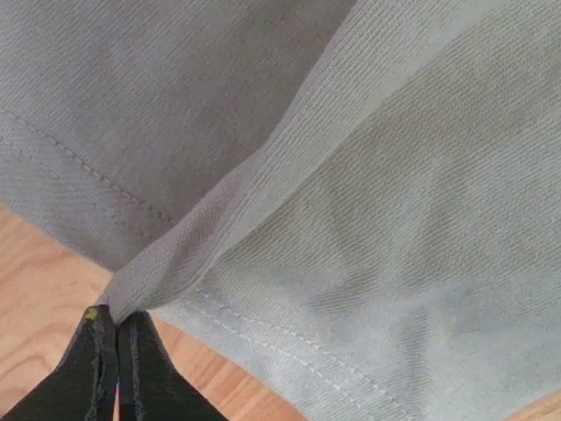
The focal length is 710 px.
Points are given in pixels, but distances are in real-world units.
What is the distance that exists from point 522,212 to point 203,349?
0.268 feet

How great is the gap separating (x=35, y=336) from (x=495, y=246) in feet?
0.386

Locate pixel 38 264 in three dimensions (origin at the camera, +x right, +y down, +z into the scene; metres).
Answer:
(-0.061, 0.014, 0.172)

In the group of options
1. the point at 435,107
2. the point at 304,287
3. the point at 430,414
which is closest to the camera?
the point at 435,107

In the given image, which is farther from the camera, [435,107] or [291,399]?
[291,399]

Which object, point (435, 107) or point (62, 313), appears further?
point (62, 313)

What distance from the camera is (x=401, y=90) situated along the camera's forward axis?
0.139 meters

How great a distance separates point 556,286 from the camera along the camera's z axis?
0.510 feet

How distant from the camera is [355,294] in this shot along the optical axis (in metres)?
0.162

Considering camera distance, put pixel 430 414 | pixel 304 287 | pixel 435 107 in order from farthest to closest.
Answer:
pixel 430 414, pixel 304 287, pixel 435 107

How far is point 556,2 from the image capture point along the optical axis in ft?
0.424

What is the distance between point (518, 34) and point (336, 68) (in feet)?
0.099

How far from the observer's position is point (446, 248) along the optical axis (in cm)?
15.2

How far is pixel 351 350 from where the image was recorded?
0.574 feet

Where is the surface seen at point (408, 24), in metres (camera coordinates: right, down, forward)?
(0.020, -0.031, 0.127)

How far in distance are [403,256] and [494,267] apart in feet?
0.057

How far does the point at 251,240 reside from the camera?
0.518ft

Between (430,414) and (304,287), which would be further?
(430,414)

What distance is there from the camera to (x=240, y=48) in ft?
0.452

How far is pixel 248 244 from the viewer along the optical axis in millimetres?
159

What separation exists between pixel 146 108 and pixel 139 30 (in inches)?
0.64

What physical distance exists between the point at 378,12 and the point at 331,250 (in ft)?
0.170

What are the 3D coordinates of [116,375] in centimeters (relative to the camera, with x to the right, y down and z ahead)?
(-2.4, 2.4, 10.1)
